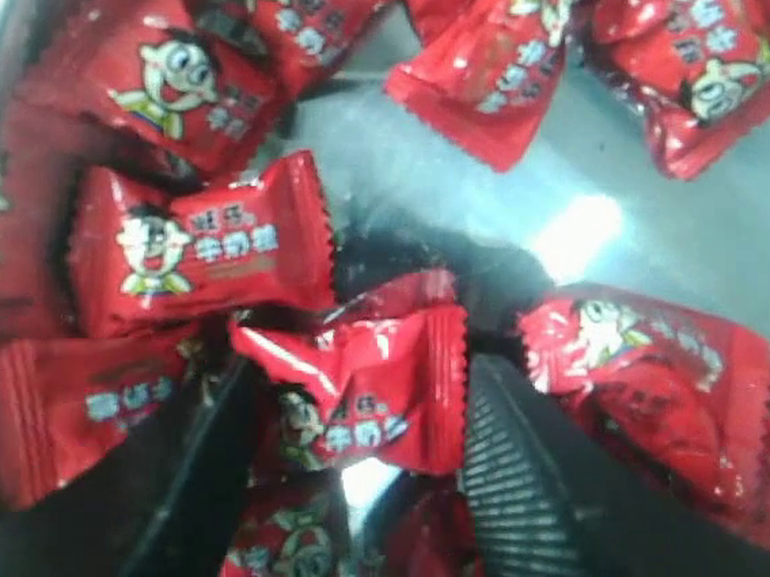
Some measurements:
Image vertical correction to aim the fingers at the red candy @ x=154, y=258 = up
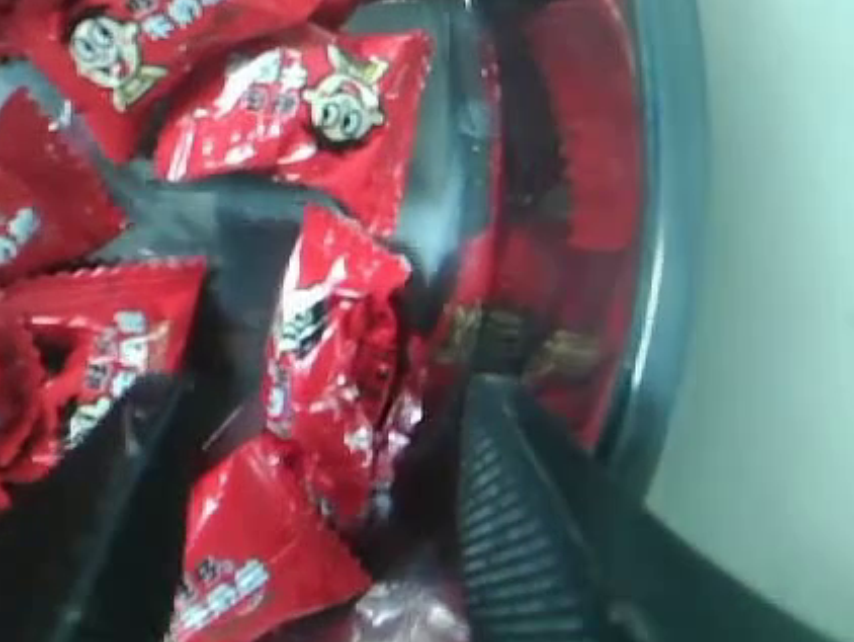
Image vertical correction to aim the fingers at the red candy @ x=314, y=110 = up
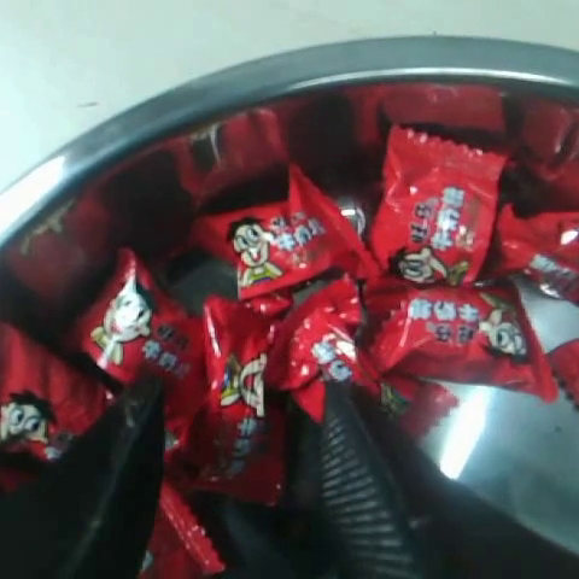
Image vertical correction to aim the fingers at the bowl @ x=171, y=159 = up
